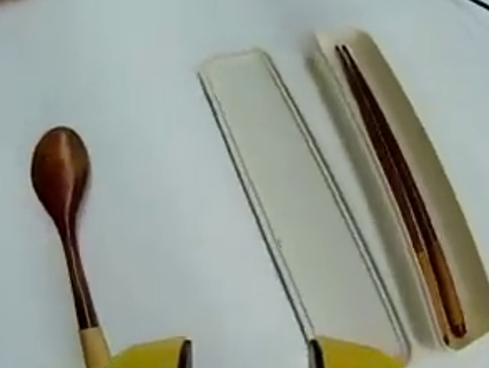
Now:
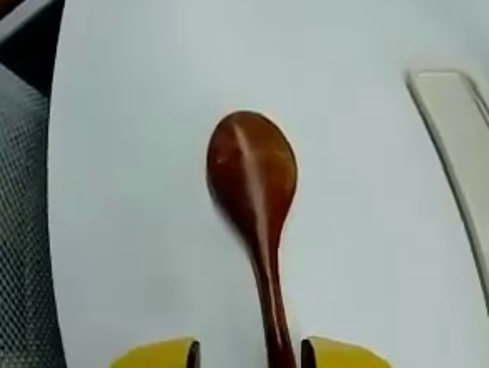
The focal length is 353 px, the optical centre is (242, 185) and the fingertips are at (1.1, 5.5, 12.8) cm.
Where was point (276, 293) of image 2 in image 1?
[76, 258]
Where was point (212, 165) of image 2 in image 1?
[33, 175]
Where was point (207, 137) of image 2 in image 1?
[35, 153]
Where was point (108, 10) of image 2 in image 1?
out of view
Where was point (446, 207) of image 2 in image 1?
[227, 179]
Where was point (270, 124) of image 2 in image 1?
[72, 135]
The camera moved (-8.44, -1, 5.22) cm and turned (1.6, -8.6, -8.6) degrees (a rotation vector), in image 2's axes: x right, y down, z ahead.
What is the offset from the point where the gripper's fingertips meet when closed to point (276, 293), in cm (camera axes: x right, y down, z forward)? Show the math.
Match in image 1: (76, 258)
Lens distortion: too large to triangulate
Depth ≈ 13.8 cm
Right of the camera ≈ 1.4 cm
Down from the camera ≈ 4.4 cm
Offset = (right, down, depth) − fingertips = (1.4, 4.4, 13.8) − (1.1, 5.5, 12.8) = (0.3, -1.1, 1.0) cm
Would closing now pinch that exact spot? maybe
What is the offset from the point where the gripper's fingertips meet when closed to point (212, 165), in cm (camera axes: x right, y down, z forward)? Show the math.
Match in image 1: (33, 175)
Lens distortion: too large to triangulate
Depth ≈ 15.9 cm
Right of the camera = (x − centre x) × depth ÷ focal length = (212 − 242) × 15.9 ÷ 353 = -1.4 cm
Down from the camera = (y − centre y) × depth ÷ focal length = (165 − 185) × 15.9 ÷ 353 = -0.9 cm
Offset = (right, down, depth) − fingertips = (-1.4, -0.9, 15.9) − (1.1, 5.5, 12.8) = (-2.5, -6.4, 3.1) cm
Would closing now pinch that exact spot? no
